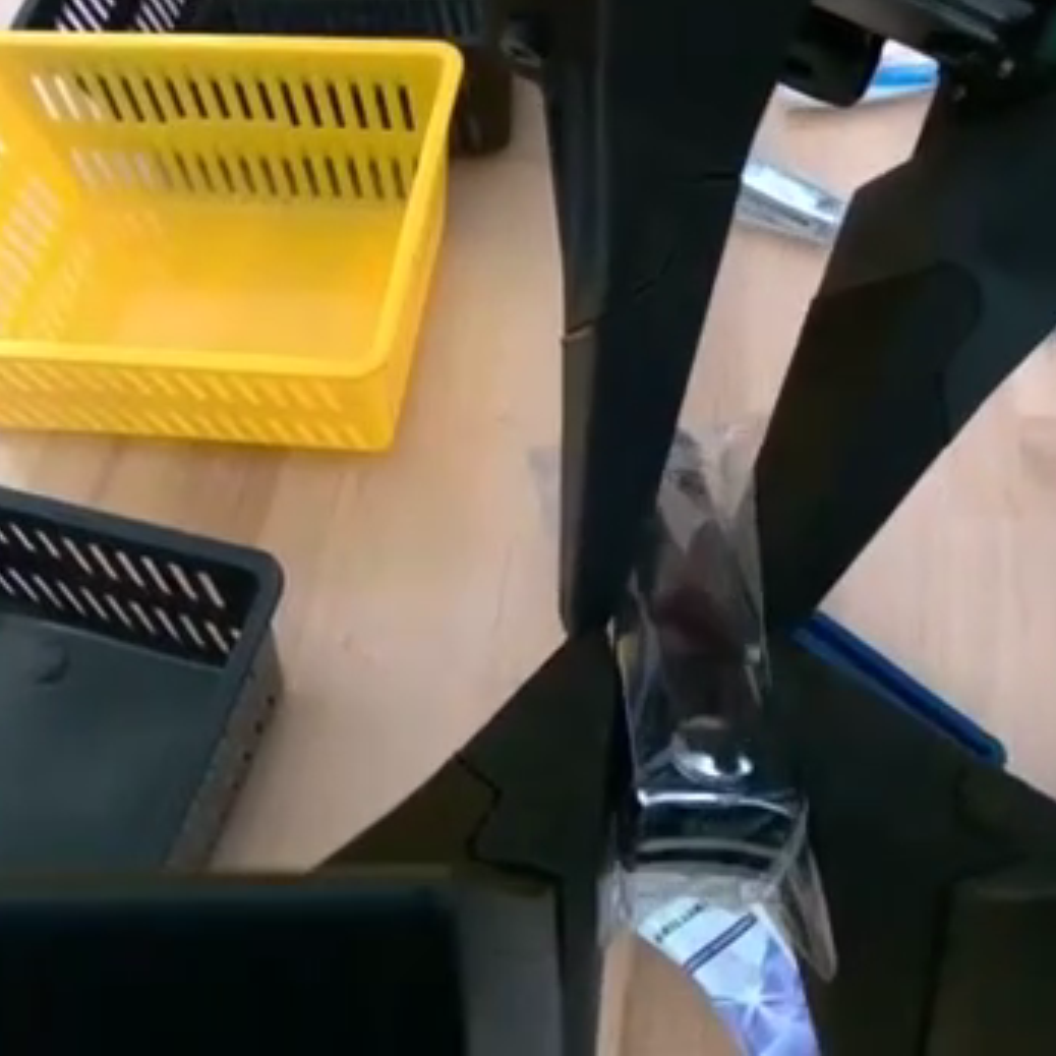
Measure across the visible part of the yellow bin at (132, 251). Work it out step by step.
Physical size ≈ 11.2 cm
Edge pixels: (107, 430), (132, 34)
Size in pixels = √((132 − 107)² + (430 − 34)²) = 397 px
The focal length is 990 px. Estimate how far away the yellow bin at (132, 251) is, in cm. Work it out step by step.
Distance = focal length × physical size / size in pixels = 990 × 11.2 / 397 = 27.9 cm
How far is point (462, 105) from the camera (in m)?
0.300
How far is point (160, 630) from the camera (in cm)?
23.5
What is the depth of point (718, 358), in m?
0.284
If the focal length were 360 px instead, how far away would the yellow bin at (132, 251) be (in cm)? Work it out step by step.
Distance = focal length × physical size / size in pixels = 360 × 11.2 / 397 = 10.2 cm
